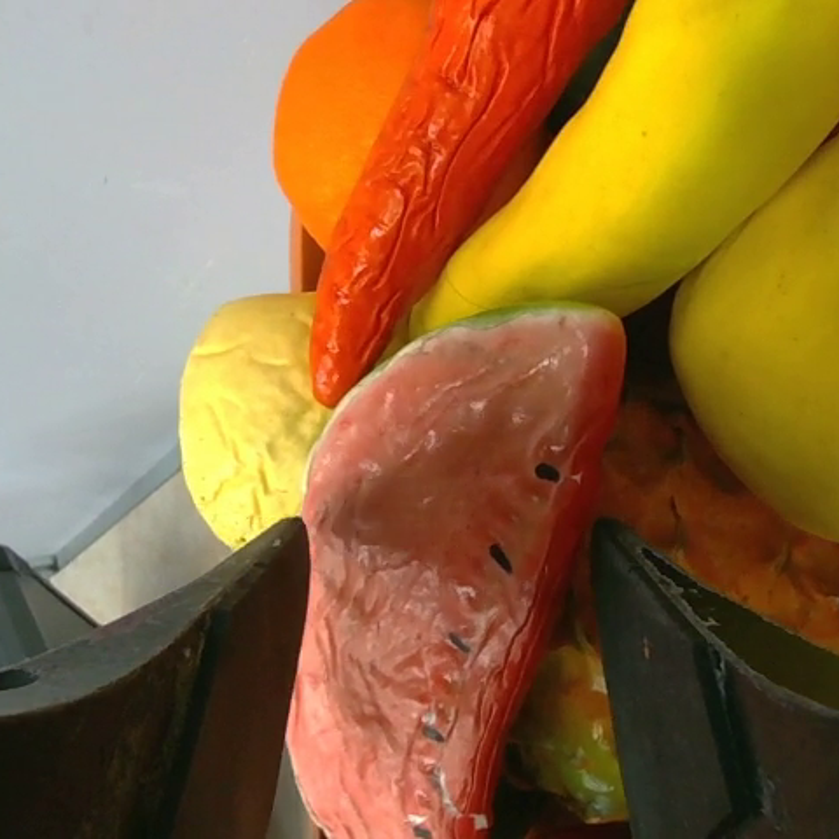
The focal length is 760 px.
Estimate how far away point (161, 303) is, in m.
0.47
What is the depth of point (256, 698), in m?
0.10
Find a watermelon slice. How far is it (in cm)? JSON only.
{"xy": [451, 476], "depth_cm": 12.5}
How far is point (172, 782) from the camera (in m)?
0.07
